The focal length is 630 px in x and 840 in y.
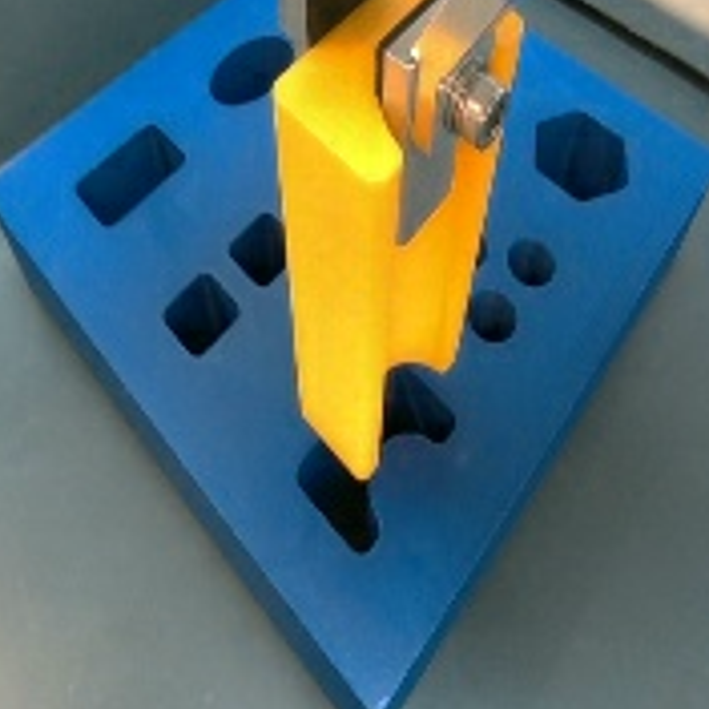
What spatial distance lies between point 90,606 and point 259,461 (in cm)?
8.7

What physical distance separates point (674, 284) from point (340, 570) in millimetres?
207

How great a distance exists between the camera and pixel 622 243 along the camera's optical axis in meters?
0.25

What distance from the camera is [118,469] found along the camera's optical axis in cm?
26.4

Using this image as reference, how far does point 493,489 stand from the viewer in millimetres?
208

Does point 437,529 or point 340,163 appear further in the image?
point 437,529

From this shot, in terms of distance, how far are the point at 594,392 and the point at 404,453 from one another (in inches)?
4.40

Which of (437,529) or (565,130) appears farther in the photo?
(565,130)

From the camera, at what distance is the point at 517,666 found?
0.23 meters

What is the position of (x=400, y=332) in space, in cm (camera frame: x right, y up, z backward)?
(1.4, 0.5, -19.2)

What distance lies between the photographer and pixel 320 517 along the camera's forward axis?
0.20 meters

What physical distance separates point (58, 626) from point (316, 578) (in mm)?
111

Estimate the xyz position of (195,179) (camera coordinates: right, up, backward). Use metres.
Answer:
(-0.068, 0.056, -0.264)

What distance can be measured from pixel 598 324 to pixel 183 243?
16.2 centimetres

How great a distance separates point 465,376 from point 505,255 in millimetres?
46

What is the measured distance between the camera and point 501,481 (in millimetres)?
210

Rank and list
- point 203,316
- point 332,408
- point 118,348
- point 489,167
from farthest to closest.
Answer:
point 203,316 → point 118,348 → point 332,408 → point 489,167

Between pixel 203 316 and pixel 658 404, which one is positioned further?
pixel 658 404

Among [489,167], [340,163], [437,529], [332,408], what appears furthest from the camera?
[437,529]

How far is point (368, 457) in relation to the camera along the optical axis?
18.6 cm

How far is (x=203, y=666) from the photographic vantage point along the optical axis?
23.3 centimetres

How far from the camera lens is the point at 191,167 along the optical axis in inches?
10.50

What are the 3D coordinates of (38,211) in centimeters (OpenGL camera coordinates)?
(-13.2, 4.5, -25.6)
